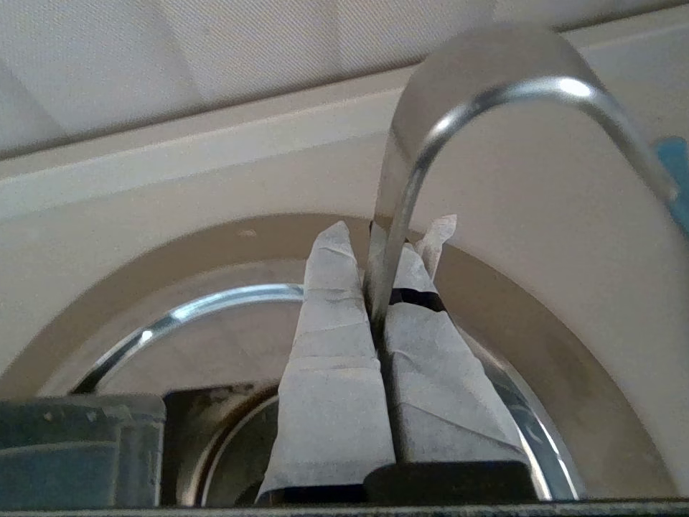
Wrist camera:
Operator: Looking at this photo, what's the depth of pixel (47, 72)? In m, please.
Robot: It's about 0.219 metres away.
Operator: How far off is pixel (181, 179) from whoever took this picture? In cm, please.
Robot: I'd say 26.8 centimetres.
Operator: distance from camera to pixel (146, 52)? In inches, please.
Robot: 8.7 inches from the camera.
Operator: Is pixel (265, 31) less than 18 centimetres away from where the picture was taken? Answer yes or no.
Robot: no
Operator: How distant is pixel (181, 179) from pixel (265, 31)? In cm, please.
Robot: It's about 9.5 centimetres.
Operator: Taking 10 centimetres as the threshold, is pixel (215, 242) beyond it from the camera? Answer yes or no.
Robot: yes
